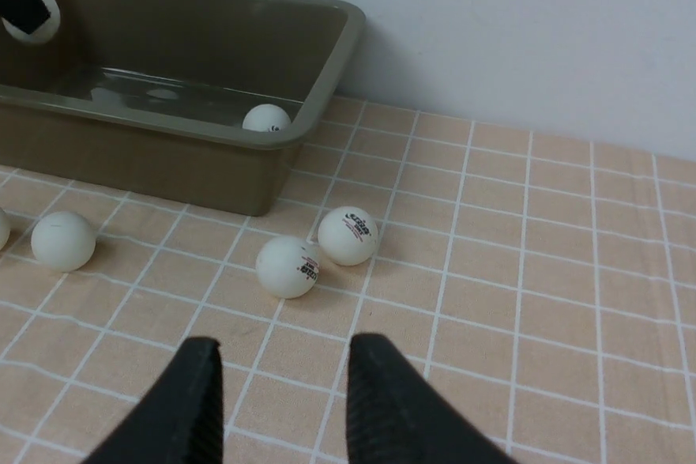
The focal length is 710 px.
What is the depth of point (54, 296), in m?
0.465
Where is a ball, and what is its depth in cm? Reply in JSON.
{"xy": [287, 266], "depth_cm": 44.3}
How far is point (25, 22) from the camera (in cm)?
50.5
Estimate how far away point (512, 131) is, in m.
0.621
